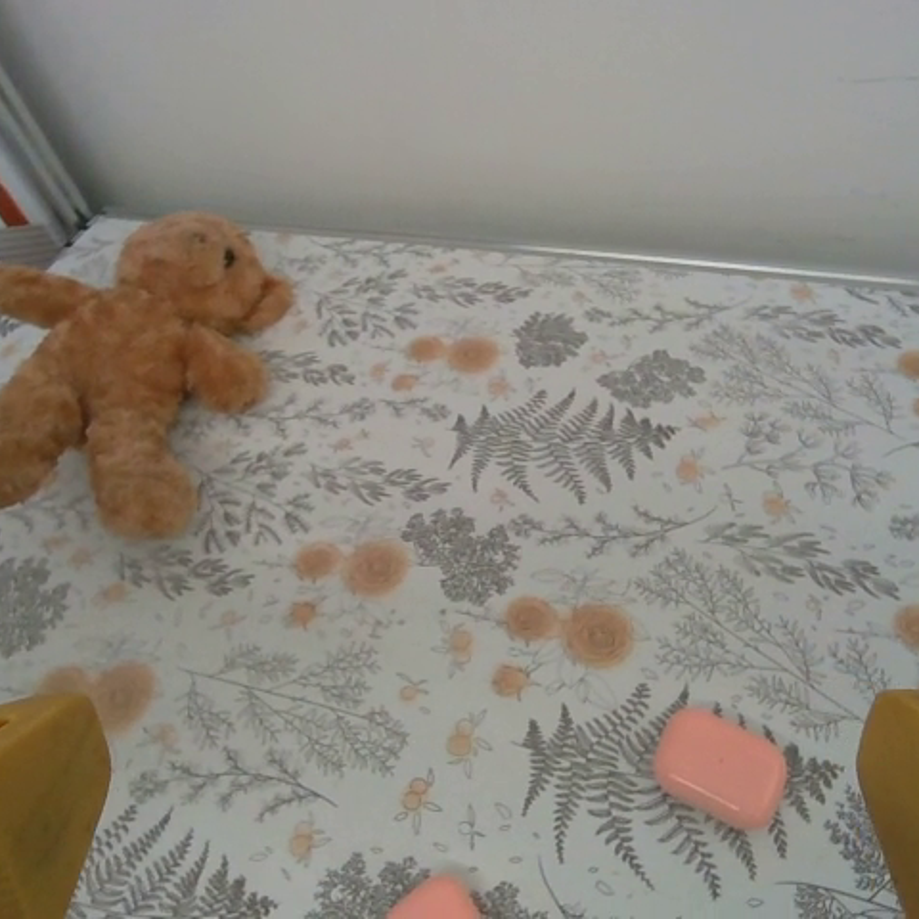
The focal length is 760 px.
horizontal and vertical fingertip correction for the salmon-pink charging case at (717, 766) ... Right: 0.114 m; down: 0.221 m
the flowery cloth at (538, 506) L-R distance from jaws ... Right: 0.039 m
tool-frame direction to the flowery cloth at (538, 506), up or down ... Down
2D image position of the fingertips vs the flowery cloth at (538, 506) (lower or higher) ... Lower
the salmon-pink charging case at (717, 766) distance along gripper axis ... 0.189 m
